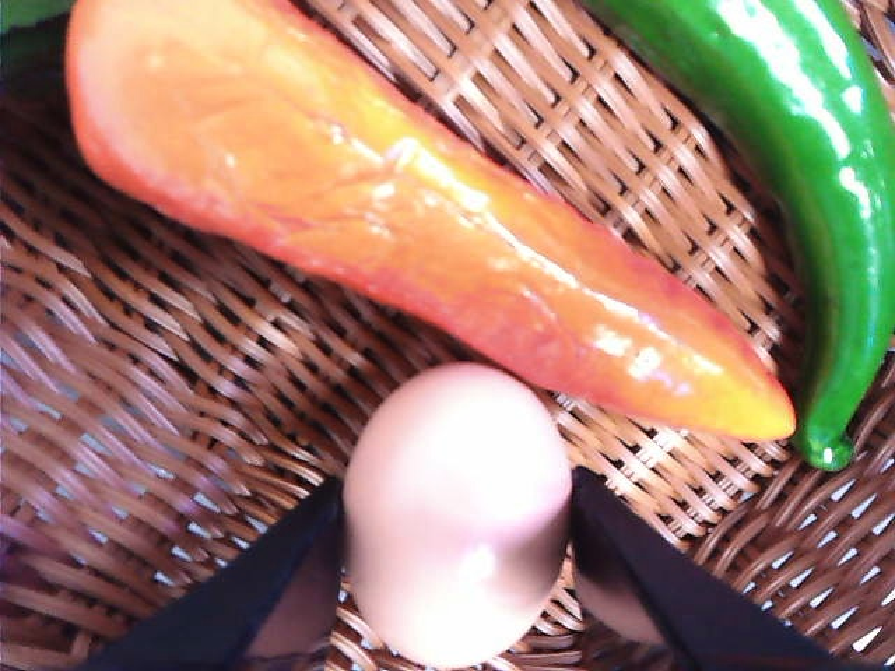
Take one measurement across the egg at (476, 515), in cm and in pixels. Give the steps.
True span: about 3.5 cm
Opposite edges: (346, 515), (568, 515)
Span in the image = 568 - 346 = 222 px
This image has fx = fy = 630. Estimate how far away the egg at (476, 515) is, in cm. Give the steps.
Distance = focal length * true span / span in the image = 630 * 3.5 / 222 = 9.9 cm
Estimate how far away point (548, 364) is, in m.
0.114
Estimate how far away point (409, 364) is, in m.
0.140
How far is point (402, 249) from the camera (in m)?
0.100
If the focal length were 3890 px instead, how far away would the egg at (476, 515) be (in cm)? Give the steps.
Distance = focal length * true span / span in the image = 3890 * 3.5 / 222 = 61.3 cm
